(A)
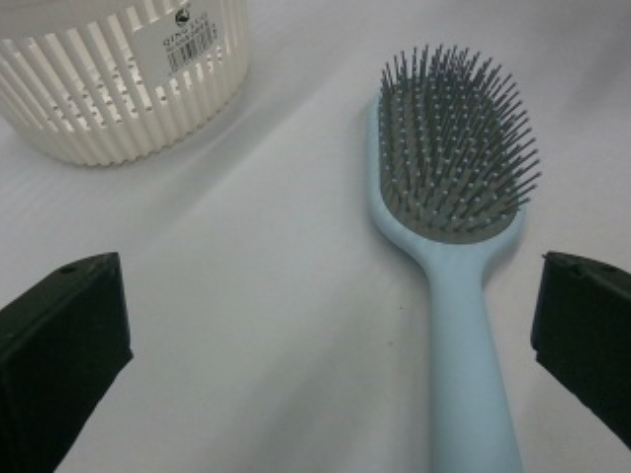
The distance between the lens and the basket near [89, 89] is 182 mm.
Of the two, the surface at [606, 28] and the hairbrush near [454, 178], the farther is the surface at [606, 28].
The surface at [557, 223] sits 210 mm from the camera.
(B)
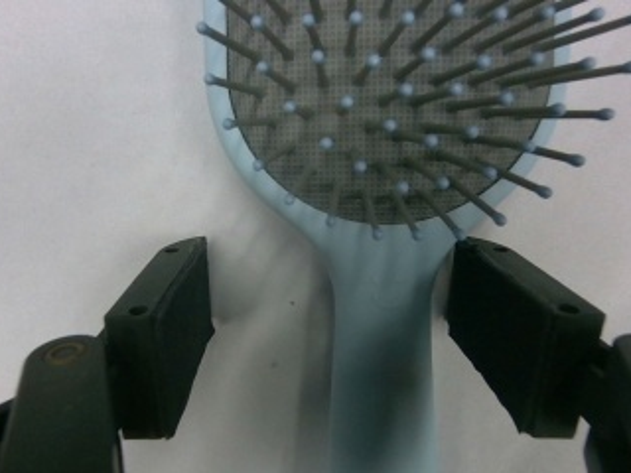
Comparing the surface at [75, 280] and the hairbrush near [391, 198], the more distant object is the surface at [75, 280].
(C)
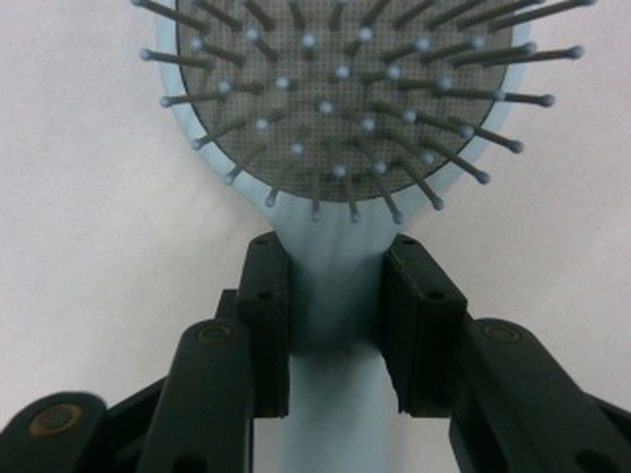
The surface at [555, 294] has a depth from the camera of 112 mm.
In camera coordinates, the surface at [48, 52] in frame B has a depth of 99 mm.
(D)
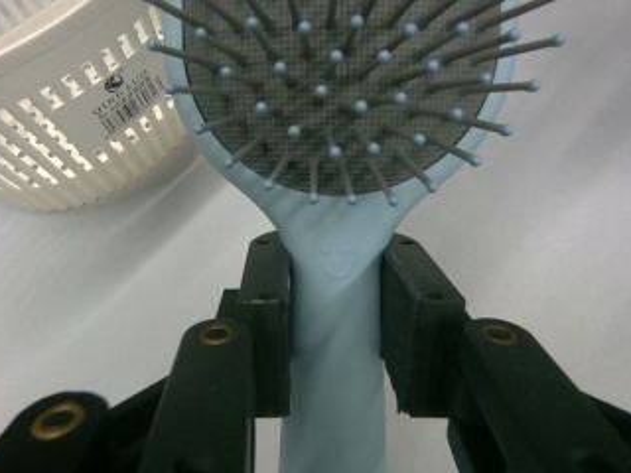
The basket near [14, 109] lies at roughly 137 mm from the camera.
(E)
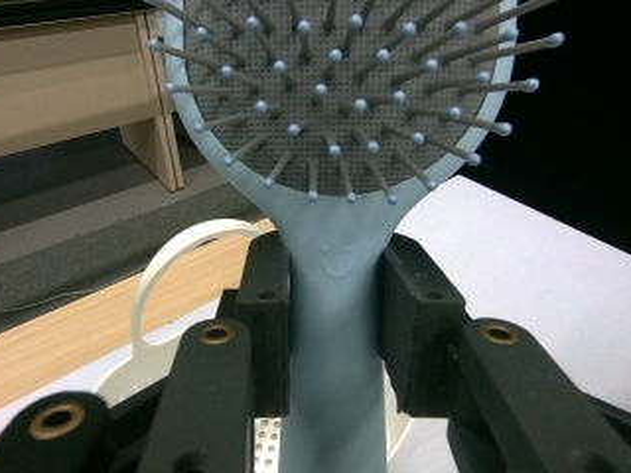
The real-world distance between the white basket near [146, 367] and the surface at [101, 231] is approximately 1503 mm.
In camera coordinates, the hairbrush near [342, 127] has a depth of 81 mm.
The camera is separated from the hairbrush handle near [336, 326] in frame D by 88 mm.
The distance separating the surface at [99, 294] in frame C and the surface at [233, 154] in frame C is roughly 62 mm.
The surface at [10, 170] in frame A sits 231 mm from the camera.
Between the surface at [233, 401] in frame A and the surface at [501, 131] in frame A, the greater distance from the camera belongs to the surface at [501, 131] in frame A.
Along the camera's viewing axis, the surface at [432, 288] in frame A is 176 mm out.
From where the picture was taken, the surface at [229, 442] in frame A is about 159 mm away.
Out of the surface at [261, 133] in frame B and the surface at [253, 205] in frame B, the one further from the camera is the surface at [253, 205] in frame B.
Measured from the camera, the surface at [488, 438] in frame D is 65 mm away.
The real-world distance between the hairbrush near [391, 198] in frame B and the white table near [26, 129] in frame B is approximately 90 mm.
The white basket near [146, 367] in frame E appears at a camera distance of 213 mm.
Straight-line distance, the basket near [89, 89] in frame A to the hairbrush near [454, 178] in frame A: 163 mm.
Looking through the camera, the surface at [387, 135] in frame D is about 79 mm away.
